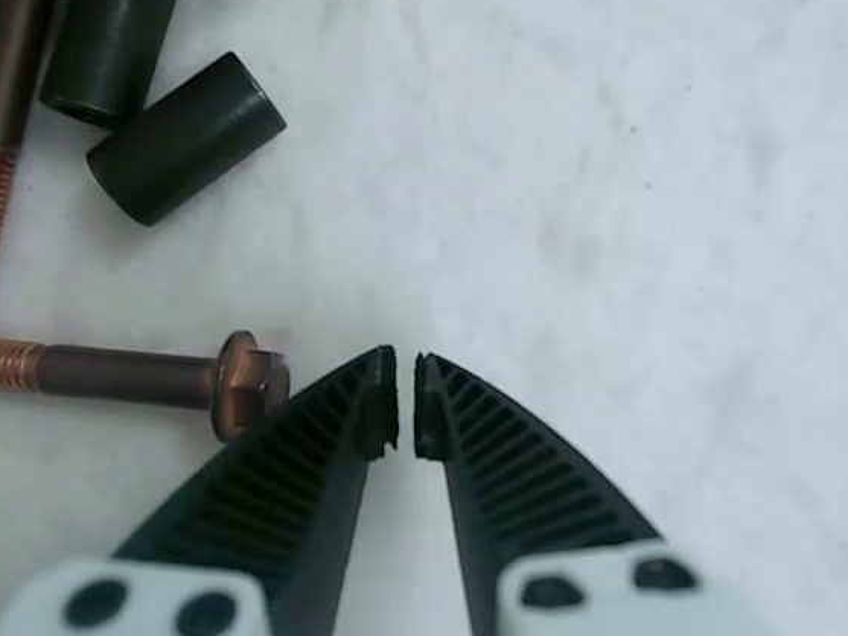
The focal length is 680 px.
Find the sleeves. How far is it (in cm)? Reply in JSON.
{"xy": [188, 137], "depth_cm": 13.1}
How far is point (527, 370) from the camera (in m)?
0.139
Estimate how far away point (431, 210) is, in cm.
14.2
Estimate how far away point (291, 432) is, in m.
0.106
